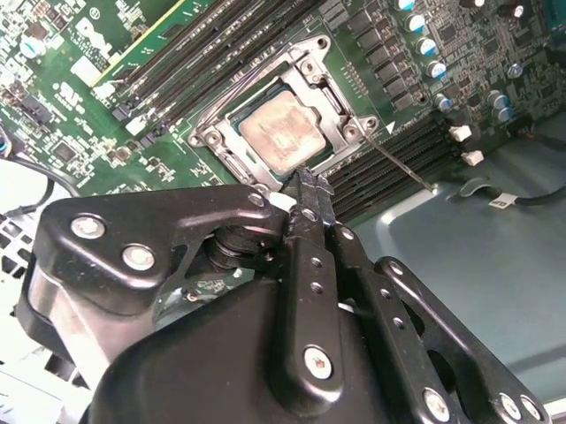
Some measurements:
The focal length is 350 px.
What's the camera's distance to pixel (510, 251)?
17.6 centimetres.
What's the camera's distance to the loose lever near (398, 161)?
22.8 centimetres.
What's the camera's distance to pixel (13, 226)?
25.8 centimetres.
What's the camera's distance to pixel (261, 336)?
7.1 centimetres.
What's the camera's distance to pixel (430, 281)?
19.4 centimetres.
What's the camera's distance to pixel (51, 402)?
23.5 centimetres.
